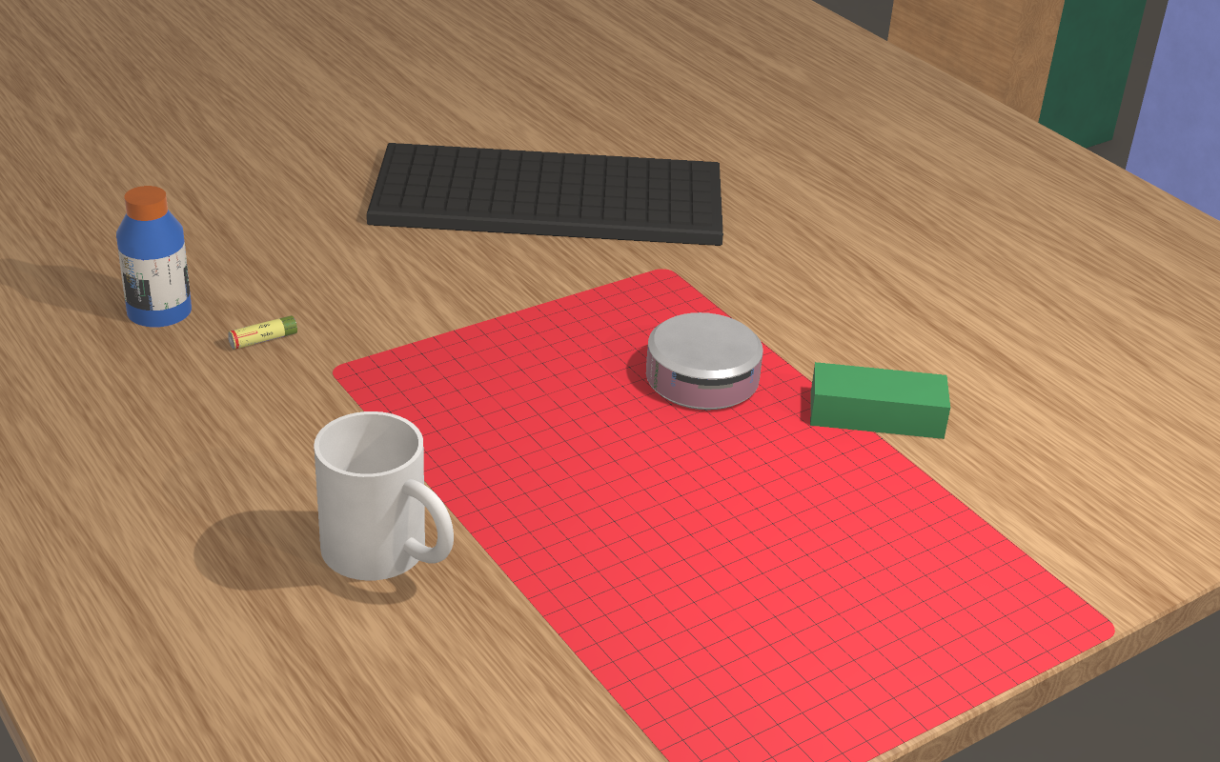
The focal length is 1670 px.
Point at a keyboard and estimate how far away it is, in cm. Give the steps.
Location: (548, 194)
Endpoints: (375, 183), (721, 204)
Apparent size = sqrt((721 - 375)^2 + (204 - 183)^2) = 347 px
Real size ≈ 30.0 cm
Depth = focal length * real size / apparent size = 1670 * 30.0 / 347 = 144.4 cm
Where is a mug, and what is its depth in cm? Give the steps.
Location: (376, 506)
Endpoints: (378, 411), (389, 577)
Apparent size = sqrt((389 - 378)^2 + (577 - 411)^2) = 166 px
Real size ≈ 10.5 cm
Depth = focal length * real size / apparent size = 1670 * 10.5 / 166 = 105.6 cm
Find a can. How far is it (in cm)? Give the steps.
Location: (703, 361)
Endpoints: (647, 355), (761, 367)
Apparent size = sqrt((761 - 647)^2 + (367 - 355)^2) = 115 px
Real size ≈ 8.3 cm
Depth = focal length * real size / apparent size = 1670 * 8.3 / 115 = 120.5 cm
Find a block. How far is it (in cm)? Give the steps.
Location: (880, 400)
Endpoints: (810, 393), (949, 407)
Apparent size = sqrt((949 - 810)^2 + (407 - 393)^2) = 140 px
Real size ≈ 9.9 cm
Depth = focal length * real size / apparent size = 1670 * 9.9 / 140 = 118.1 cm
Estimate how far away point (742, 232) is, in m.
1.440
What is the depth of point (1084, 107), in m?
3.611
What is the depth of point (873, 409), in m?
1.199
